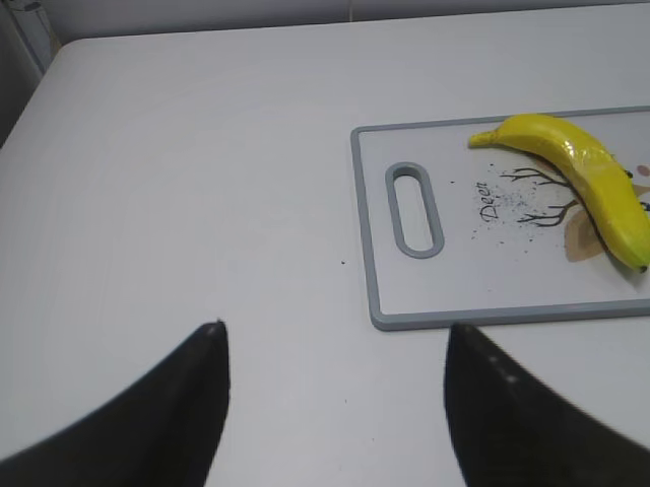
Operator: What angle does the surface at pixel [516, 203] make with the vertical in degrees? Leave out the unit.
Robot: 90
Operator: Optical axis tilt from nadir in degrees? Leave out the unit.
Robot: 37
